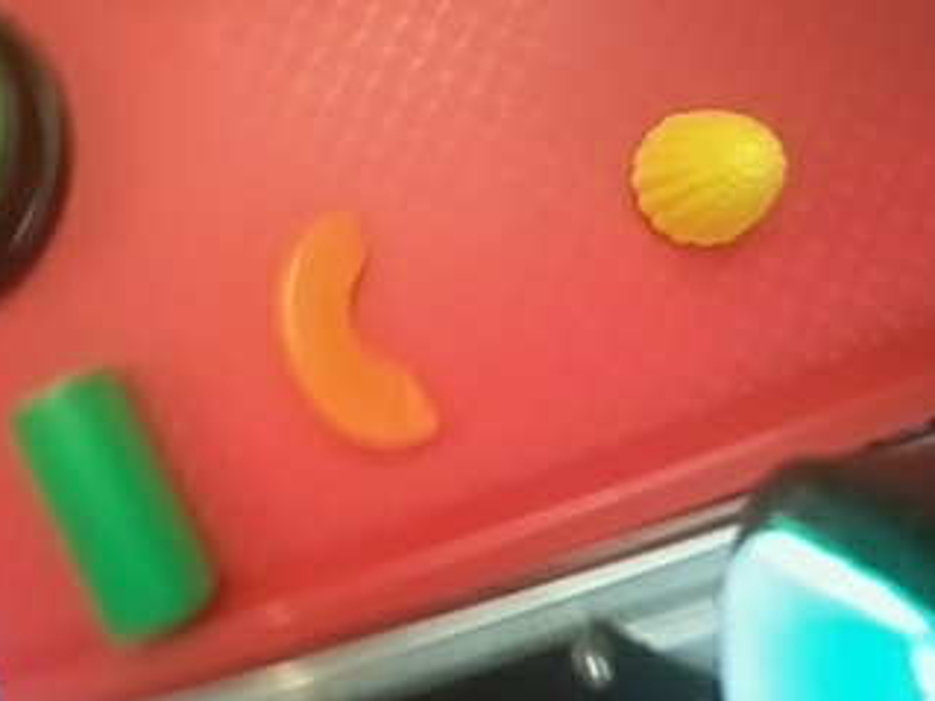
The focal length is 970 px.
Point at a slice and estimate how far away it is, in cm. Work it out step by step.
Location: (347, 329)
Edge pixels: (300, 235), (388, 450)
Apparent span = √((388 - 300)² + (450 - 235)²) = 232 px
Physical span ≈ 5.6 cm
Depth = focal length · physical span / apparent span = 970 · 5.6 / 232 = 23.4 cm
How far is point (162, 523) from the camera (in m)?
0.23
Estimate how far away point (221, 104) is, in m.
0.25
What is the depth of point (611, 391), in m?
0.24
